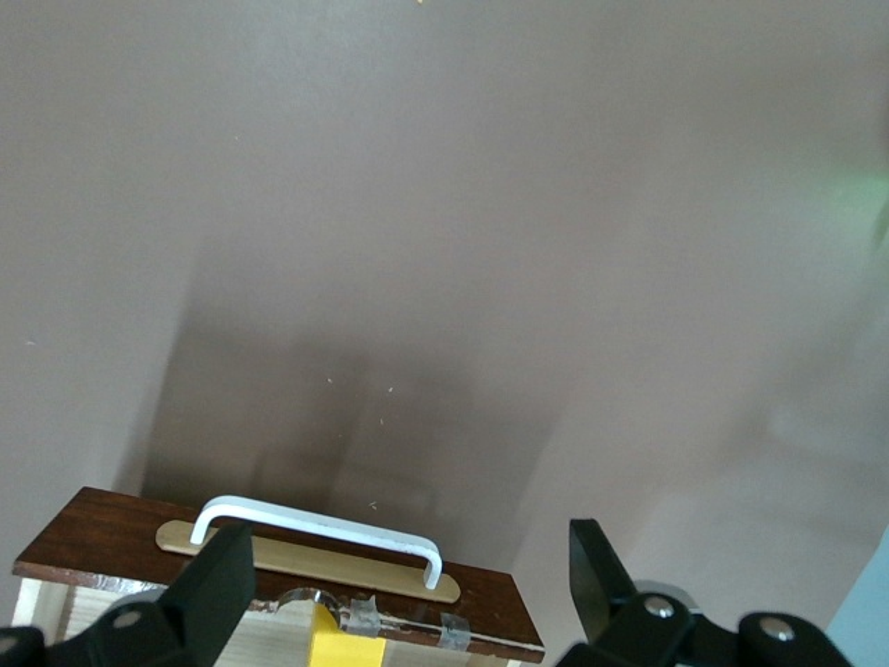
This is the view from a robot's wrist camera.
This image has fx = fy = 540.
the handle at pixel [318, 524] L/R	left
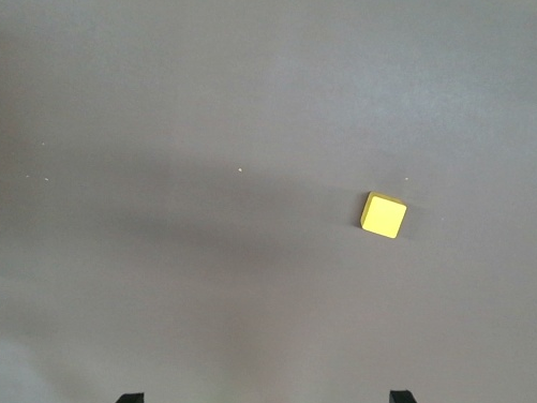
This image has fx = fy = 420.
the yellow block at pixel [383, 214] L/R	right
